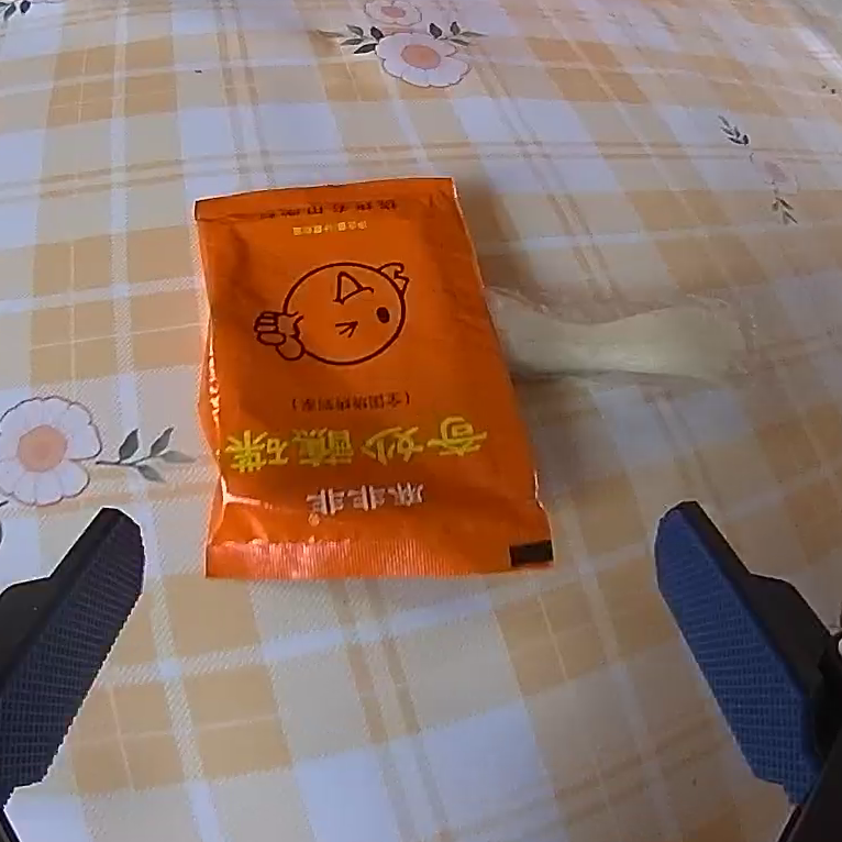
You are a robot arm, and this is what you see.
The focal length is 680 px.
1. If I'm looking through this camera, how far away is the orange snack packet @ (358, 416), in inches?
Approximately 6.1 in
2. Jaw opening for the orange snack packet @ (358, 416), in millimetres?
Approximately 74 mm
